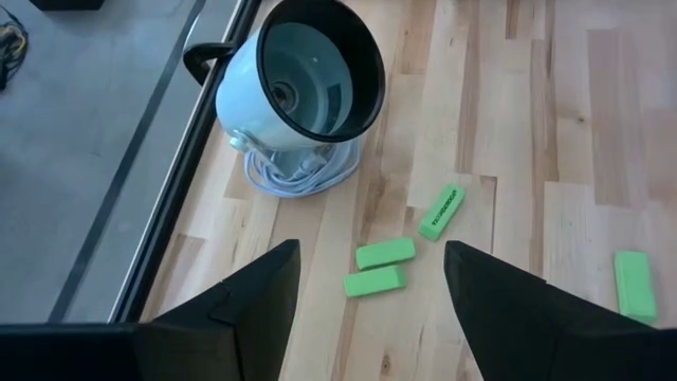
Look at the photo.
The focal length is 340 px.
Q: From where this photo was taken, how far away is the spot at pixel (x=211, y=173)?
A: 43.6 centimeters
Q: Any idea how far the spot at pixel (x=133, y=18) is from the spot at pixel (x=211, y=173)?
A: 227.3 centimeters
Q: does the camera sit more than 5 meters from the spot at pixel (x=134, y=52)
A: no
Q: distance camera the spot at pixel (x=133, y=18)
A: 210.3 centimeters
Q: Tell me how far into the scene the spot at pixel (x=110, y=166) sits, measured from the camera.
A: 169.9 centimeters
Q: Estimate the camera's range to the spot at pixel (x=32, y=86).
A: 207.9 centimeters
